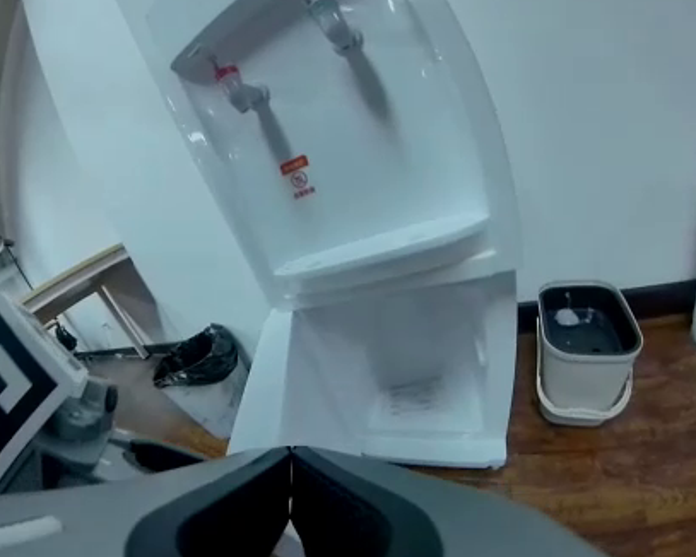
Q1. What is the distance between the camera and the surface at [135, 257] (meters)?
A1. The surface at [135, 257] sits about 0.679 m away.

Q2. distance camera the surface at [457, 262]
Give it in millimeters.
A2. Around 244 mm.

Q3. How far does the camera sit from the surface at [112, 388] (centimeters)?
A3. 10.8 cm.

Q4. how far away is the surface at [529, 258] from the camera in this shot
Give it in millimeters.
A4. Its depth is about 564 mm.

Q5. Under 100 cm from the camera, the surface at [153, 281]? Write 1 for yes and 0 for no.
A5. 1

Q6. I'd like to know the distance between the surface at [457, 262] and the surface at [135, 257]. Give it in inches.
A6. approx 35.6 in

